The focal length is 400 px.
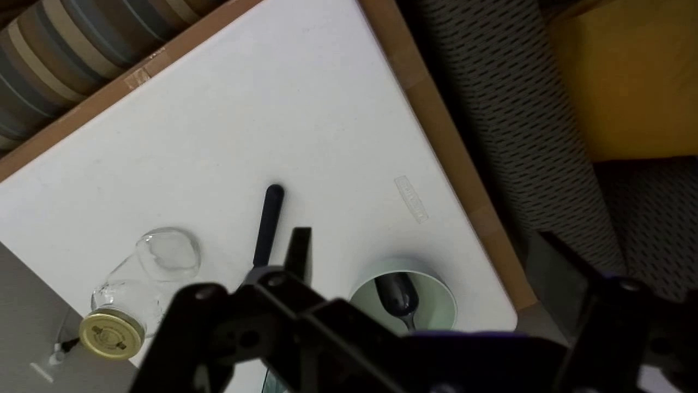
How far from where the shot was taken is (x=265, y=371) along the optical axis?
2.269ft

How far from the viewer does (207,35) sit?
0.485 metres

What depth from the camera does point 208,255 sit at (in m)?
0.587

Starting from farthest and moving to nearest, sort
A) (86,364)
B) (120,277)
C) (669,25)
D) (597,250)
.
(86,364) > (597,250) > (669,25) > (120,277)

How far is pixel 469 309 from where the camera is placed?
61.9 centimetres

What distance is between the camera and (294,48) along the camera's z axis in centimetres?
47.5

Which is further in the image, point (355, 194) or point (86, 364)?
point (86, 364)

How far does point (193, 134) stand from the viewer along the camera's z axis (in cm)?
51.7

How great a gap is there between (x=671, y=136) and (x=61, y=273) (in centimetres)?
92.5

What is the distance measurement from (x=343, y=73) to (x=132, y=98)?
0.266 m

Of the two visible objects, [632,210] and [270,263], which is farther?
[632,210]

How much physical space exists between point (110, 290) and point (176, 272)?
171mm

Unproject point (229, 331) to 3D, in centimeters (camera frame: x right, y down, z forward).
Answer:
(-3.3, 3.6, 10.9)

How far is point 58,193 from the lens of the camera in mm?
552

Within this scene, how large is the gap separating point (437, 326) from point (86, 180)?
20.70 inches

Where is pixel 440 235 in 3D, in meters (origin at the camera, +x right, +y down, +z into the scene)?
(0.129, 0.052, 0.568)

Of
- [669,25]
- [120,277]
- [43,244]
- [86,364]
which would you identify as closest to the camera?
[120,277]

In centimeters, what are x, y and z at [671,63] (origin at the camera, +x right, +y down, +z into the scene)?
(42.7, -18.0, 53.3)

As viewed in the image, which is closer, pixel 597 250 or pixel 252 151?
pixel 252 151

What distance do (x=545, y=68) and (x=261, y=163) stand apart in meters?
0.399

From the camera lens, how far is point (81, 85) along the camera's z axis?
55.8cm

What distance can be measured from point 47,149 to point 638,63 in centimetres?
80.7

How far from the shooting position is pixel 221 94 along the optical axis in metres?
0.497
